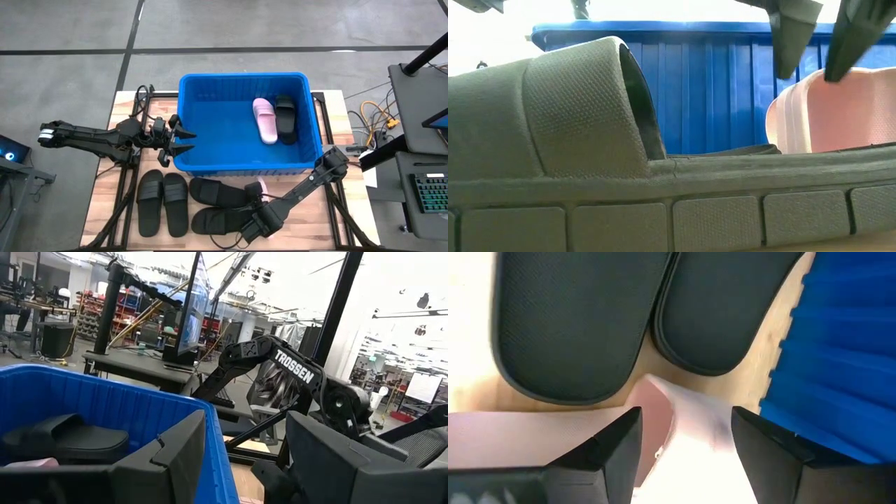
Q1. Checking: how far is the pink slide at (686, 420) from my camera right now? Give it in inches. Return JSON.
A1. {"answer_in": 4.3}

